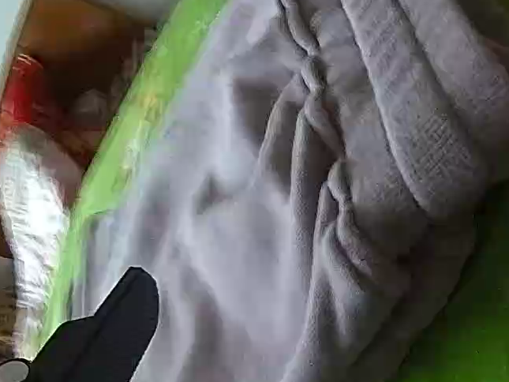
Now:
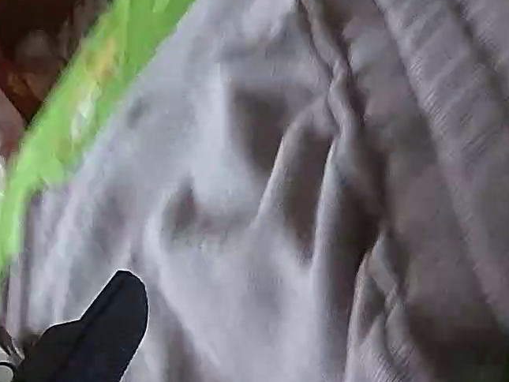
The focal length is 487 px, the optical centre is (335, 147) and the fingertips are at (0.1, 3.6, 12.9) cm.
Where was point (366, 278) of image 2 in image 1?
[326, 192]
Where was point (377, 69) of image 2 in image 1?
[336, 43]
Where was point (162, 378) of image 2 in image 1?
[192, 343]
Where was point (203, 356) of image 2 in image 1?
[223, 311]
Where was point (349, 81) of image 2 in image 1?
[316, 57]
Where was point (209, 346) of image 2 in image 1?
[227, 300]
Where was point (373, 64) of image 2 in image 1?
[334, 41]
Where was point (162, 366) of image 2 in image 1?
[193, 333]
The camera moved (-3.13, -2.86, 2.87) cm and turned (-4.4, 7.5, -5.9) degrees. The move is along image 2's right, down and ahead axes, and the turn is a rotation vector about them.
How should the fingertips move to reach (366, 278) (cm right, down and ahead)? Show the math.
Same point in image 1: (326, 192)
Lens distortion: small
Corrected for the turn = (326, 192) rotated by (4.4, -7.5, 5.9) degrees = (259, 150)
Disparity in y = 150 − 278 = -128 px
Pixels from centre = 150 − 147 = 3 px
Depth = (focal length × move down − pixels from centre × move ahead) / disparity = (487 × (-2.86) − 3 × 2.87) / (-128) = (-1392.82 − 8.61) / (-128) = -1401.43 / (-128) = 10.9 cm
Right of the camera = (x − centre x) × depth / focal length = (366 − 335) × 10.9 / 487 = 0.7 cm
Down from the camera = (y − centre y) × depth / focal length = (278 − 147) × 10.9 / 487 = 2.9 cm
Offset = (right, down, depth) − fingertips = (0.7, 2.9, 10.9) − (0.1, 3.6, 12.9) = (0.6, -0.7, -2.0) cm
Is that point where the fingertips would close? maybe
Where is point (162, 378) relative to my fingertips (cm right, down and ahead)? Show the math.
Same point in image 1: (192, 343)
Lens distortion: too large to triangulate
Depth by eye ≈ 16.7 cm
Right of the camera ≈ -6.8 cm
Down from the camera ≈ 9.1 cm
Offset = (right, down, depth) − fingertips = (-6.8, 9.1, 16.7) − (0.1, 3.6, 12.9) = (-6.9, 5.5, 3.8) cm
Is that point where the fingertips would close? no
